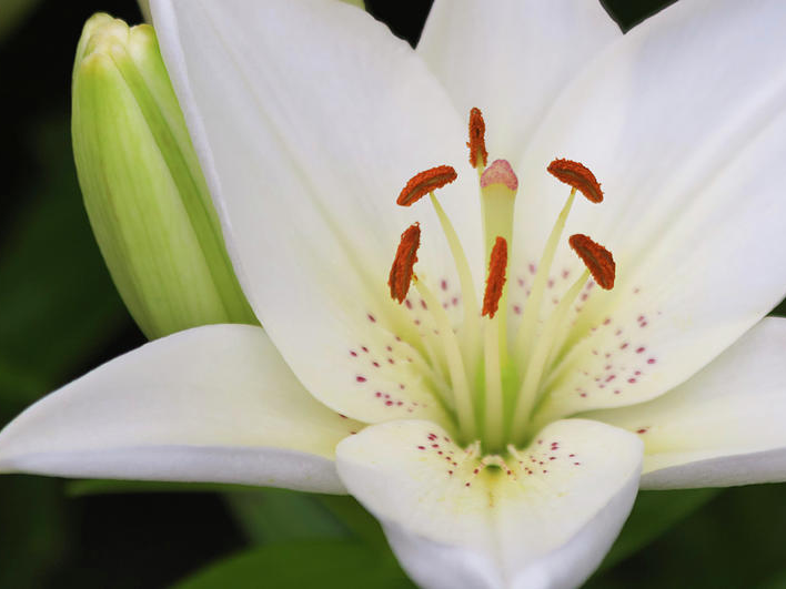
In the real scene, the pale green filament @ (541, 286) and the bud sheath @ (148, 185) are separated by 3 inches, point to point.
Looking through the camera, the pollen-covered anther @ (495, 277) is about 13 inches away.
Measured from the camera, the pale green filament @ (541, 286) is 14 inches away.
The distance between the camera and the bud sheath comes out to 13 inches.
